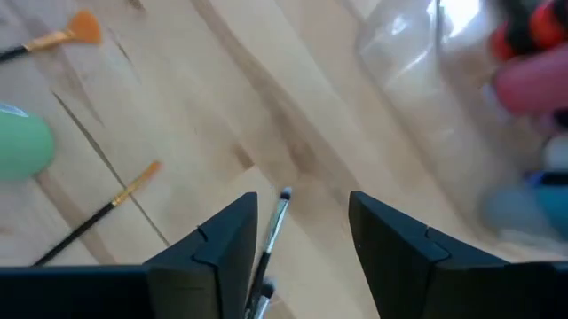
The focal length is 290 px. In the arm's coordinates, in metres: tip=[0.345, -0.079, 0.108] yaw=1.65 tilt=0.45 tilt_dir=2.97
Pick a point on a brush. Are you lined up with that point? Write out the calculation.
Brush: pixel (271, 234)
Going straight down, the gripper lands at: (278, 191)
Offset right in the image ≈ -0.007 m
Offset up in the image ≈ -0.033 m
Image right, in the arm's axes = (cos(yaw), sin(yaw)) = (cos(1.65), sin(1.65)) = (-0.079, 0.997)
Image up, in the arm's axes = (-sin(yaw), cos(yaw)) = (-0.997, -0.079)
Move = offset right × image right + offset up × image up = -0.007 × (-0.079, 0.997) + (-0.033) × (-0.997, -0.079) = (0.033, -0.004) m
Target = tip + move = (0.345, -0.079) + (0.033, -0.004) = (0.378, -0.083) m
Distance to move = √(0.033² + (-0.004)²) = 0.033 m
Lined up (within 0.02 m)? 0.033 ≥ 0.02, so no
